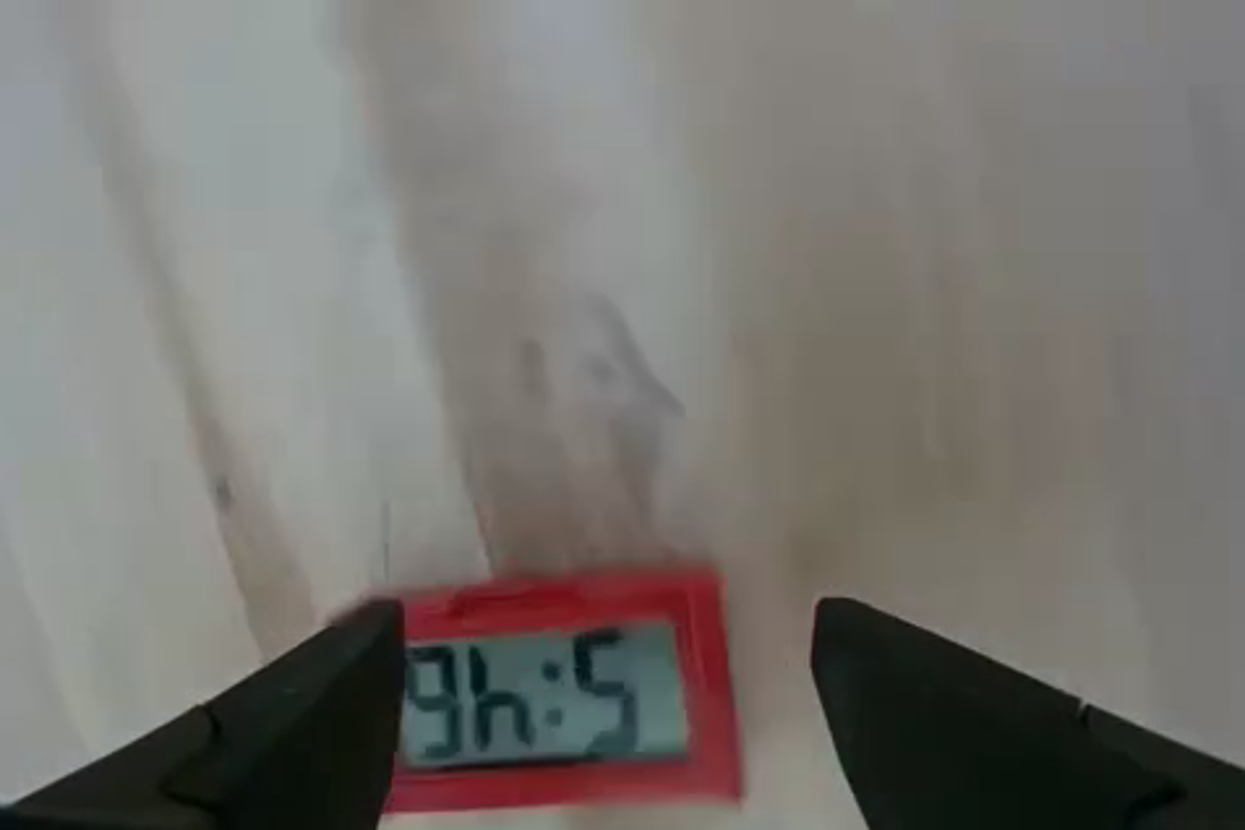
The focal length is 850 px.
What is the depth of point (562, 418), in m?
0.133
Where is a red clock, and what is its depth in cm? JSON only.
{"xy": [559, 692], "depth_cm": 13.8}
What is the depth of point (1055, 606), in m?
0.120
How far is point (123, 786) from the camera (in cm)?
6.0
